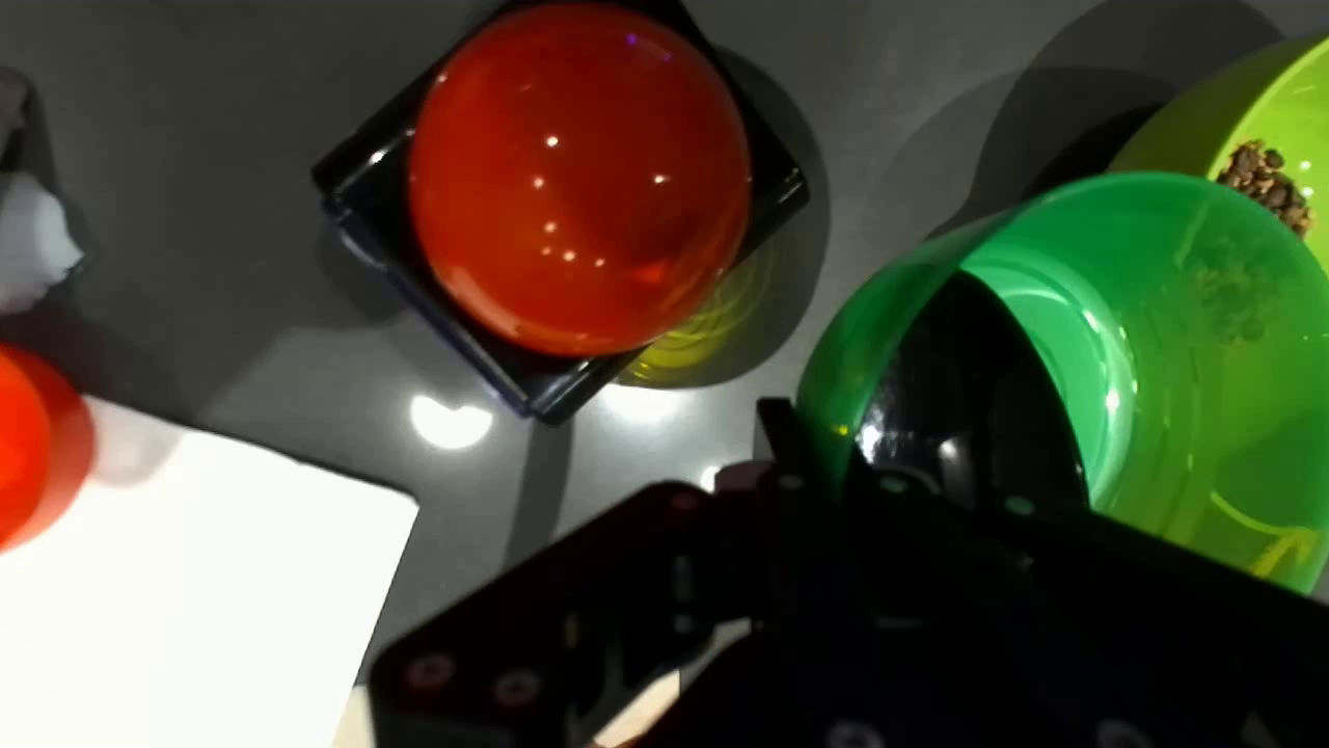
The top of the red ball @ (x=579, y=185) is 11 cm above the table.
